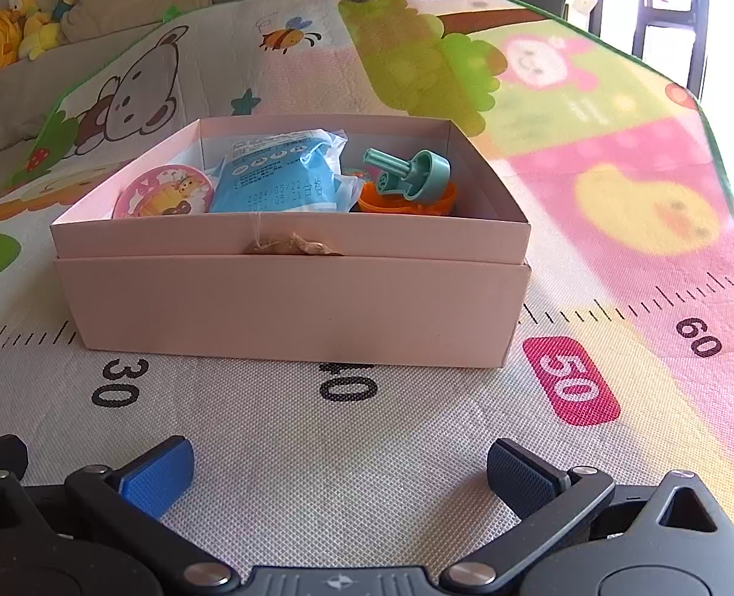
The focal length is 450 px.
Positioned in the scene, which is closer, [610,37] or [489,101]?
[489,101]

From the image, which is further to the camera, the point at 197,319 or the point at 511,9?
the point at 511,9

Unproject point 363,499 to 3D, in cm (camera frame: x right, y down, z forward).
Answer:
(-0.1, 6.6, 13.6)

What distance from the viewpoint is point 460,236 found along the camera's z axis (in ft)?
0.52

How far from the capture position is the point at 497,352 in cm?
18.7

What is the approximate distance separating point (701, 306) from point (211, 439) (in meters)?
0.28

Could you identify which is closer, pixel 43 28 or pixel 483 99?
pixel 483 99

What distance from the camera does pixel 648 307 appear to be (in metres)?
0.23

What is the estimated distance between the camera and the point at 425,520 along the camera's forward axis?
0.428 ft

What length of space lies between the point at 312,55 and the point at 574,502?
530 millimetres

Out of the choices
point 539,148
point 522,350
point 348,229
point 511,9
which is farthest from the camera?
point 511,9

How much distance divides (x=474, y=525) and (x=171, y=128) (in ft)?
1.97

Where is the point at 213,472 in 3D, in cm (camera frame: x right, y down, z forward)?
(-5.3, 6.0, 14.1)

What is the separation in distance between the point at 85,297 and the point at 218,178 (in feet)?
0.30

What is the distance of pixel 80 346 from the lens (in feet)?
0.63

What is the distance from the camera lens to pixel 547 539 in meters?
0.06

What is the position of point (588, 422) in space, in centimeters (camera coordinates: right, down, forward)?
(9.3, 5.0, 16.6)

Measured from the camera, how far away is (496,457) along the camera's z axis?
0.13 meters

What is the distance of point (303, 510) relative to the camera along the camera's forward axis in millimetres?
132

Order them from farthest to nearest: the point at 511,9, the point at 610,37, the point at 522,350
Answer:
the point at 610,37
the point at 511,9
the point at 522,350

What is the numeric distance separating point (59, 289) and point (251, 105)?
352mm

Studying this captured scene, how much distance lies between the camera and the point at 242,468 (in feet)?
0.47

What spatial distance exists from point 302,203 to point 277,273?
46mm
